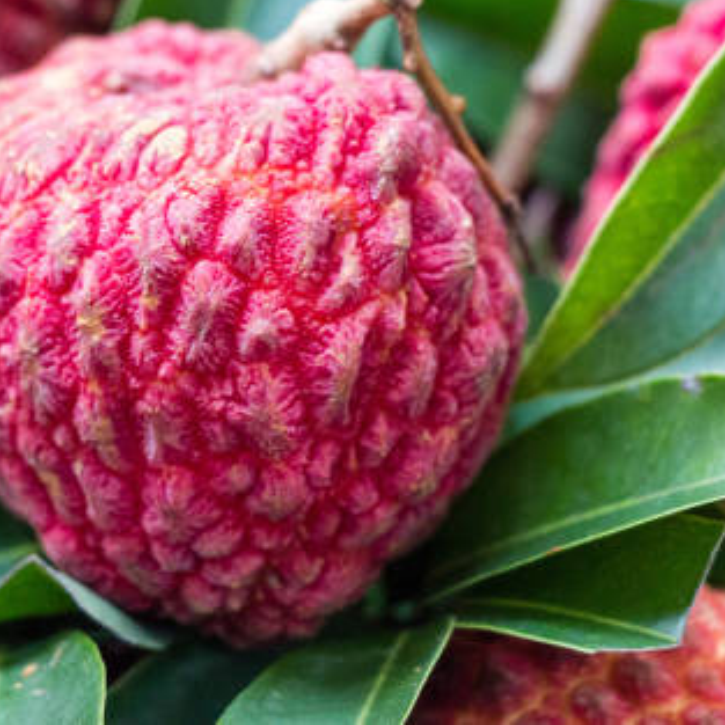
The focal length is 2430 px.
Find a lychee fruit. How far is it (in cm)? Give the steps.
Pixel: (216, 320)
Opposite edges: (8, 79), (411, 543)
Span in the image = √((411 - 8)² + (543 - 79)²) = 615 px
Real span ≈ 3.3 cm
Depth = focal length × real span / span in the image = 2430 × 3.3 / 615 = 13.0 cm
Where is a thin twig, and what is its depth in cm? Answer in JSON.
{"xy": [582, 17], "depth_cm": 17.1}
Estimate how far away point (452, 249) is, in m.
0.129
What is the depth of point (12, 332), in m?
0.132
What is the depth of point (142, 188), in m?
0.129
